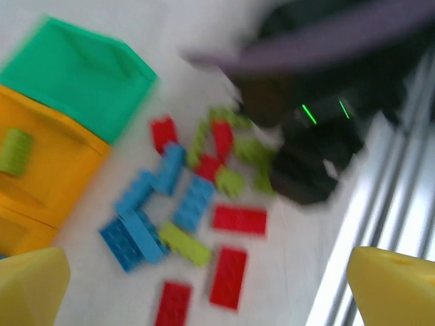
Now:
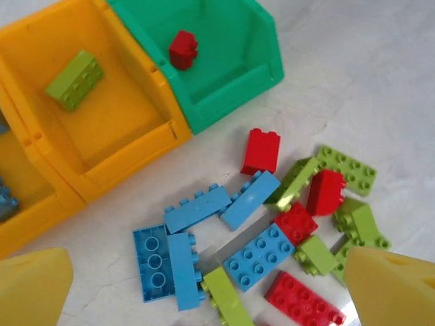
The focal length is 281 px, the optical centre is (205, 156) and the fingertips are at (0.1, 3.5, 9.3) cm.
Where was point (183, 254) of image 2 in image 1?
[138, 228]
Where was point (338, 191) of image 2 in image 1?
[228, 133]
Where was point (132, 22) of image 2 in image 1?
[32, 93]
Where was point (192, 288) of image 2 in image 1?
[154, 247]
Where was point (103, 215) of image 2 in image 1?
[74, 233]
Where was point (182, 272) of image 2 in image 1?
[143, 239]
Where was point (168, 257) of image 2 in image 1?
[129, 235]
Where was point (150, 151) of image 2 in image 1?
[85, 171]
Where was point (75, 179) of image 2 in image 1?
[40, 214]
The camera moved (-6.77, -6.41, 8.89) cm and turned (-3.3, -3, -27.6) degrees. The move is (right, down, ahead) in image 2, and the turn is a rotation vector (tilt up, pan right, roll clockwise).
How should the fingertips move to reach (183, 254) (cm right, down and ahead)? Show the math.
In image 1: (138, 228)
Lens distortion: small
Without the rotation = (138, 228) rotated by (3.3, 3, 27.6) degrees = (132, 176)
Parallax in y = 176 − 254 = -78 px
Pixels from centre = 176 − 156 = 20 px
Depth = (focal length × move down − pixels from centre × move ahead) ÷ parallax = (281 × (-6.41) − 20 × 8.89) ÷ (-78) = (-1801.21 − 177.8) ÷ (-78) = -1979.01 ÷ (-78) = 25.4 cm
Right of the camera = (x − centre x) × depth ÷ focal length = (183 − 205) × 25.4 ÷ 281 = -2.0 cm
Down from the camera = (y − centre y) × depth ÷ focal length = (254 − 156) × 25.4 ÷ 281 = 8.9 cm
Offset = (right, down, depth) − fingertips = (-2.0, 8.9, 25.4) − (0.1, 3.5, 9.3) = (-2.1, 5.4, 16.1) cm
Between the fingers? no
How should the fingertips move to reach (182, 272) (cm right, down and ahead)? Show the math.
In image 1: (143, 239)
Lens distortion: small
Without the rotation = (143, 239) rotated by (3.3, 3, 27.6) degrees = (132, 188)
Parallax in y = 188 − 272 = -84 px
Pixels from centre = 188 − 156 = 32 px
Depth = (focal length × move down − pixels from centre × move ahead) ÷ parallax = (281 × (-6.41) − 32 × 8.89) ÷ (-84) = (-1801.21 − 284.48) ÷ (-84) = -2085.69 ÷ (-84) = 24.8 cm
Right of the camera = (x − centre x) × depth ÷ focal length = (182 − 205) × 24.8 ÷ 281 = -2.0 cm
Down from the camera = (y − centre y) × depth ÷ focal length = (272 − 156) × 24.8 ÷ 281 = 10.2 cm
Offset = (right, down, depth) − fingertips = (-2.0, 10.2, 24.8) − (0.1, 3.5, 9.3) = (-2.1, 6.7, 15.5) cm
Between the fingers? no
